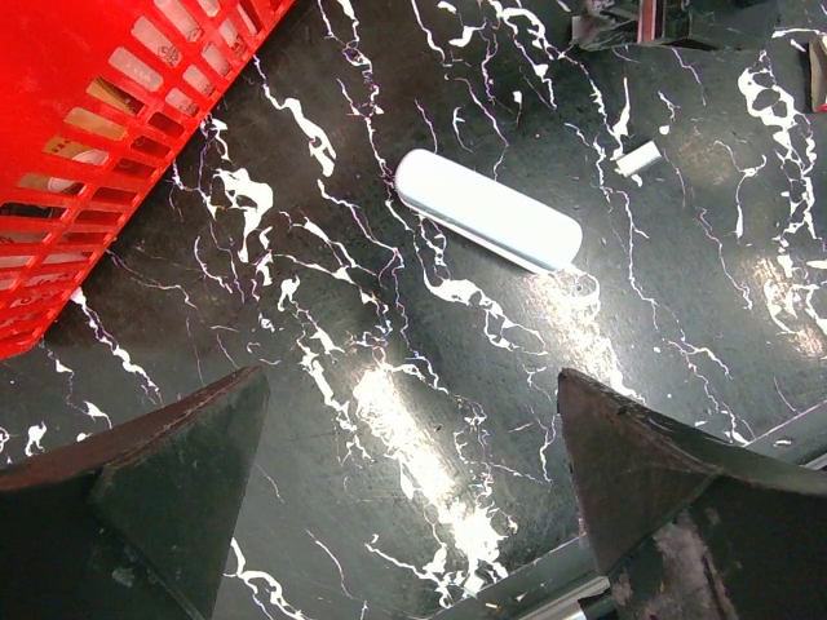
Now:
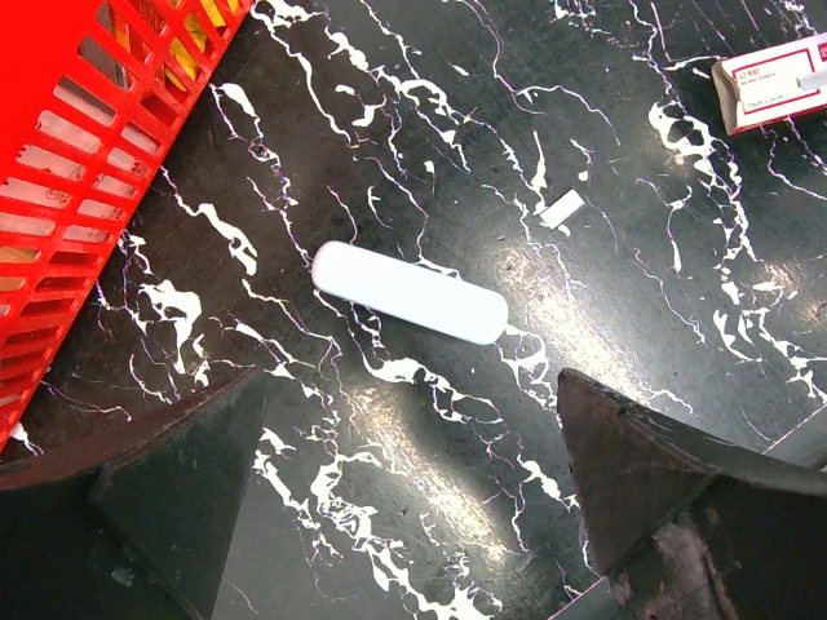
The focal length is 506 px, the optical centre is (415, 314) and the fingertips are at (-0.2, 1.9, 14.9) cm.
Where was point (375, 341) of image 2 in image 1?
[438, 259]
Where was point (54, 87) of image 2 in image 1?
out of view
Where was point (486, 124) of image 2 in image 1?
[579, 64]
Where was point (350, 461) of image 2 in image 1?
[395, 371]
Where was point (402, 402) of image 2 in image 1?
[455, 321]
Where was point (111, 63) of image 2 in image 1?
out of view
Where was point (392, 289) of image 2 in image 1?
[474, 203]
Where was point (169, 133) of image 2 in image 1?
[272, 18]
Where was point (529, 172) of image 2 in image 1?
[613, 117]
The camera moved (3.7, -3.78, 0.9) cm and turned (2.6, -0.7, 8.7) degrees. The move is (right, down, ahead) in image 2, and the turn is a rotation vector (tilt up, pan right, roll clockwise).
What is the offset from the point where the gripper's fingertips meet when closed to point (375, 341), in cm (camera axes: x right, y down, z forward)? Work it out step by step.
Same point in image 1: (438, 259)
Lens distortion: small
Without the rotation = (438, 259) rotated by (-2.6, 0.7, -8.7) degrees = (437, 279)
Disparity in x = 437 - 375 = 62 px
Pixels from centre = 437 - 415 = 22 px
Depth = (focal length * move right - pixels from centre * move ahead) / disparity = (506 * 3.7 - 22 * 0.9) / 62 = (1872.2 - 19.8) / 62 = 1852.4 / 62 = 29.9 cm
Right of the camera = (x - centre x) * depth / focal length = (375 - 415) * 29.9 / 506 = -2.4 cm
Down from the camera = (y - centre y) * depth / focal length = (341 - 314) * 29.9 / 506 = 1.6 cm
From the fingertips = (right, down, depth) - fingertips = (-2.4, 1.6, 29.9) - (-0.2, 1.9, 14.9) = (-2.2, -0.3, 15.0) cm
Between the fingers? no
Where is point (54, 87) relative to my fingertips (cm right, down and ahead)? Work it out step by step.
Same point in image 1: out of view, so can't triangulate
Estimated depth ≈ 19.1 cm
Right of the camera ≈ -13.8 cm
Down from the camera ≈ -8.7 cm
From the fingertips = (right, down, depth) - fingertips = (-13.8, -8.7, 19.1) - (-0.2, 1.9, 14.9) = (-13.6, -10.6, 4.2) cm
Between the fingers? no
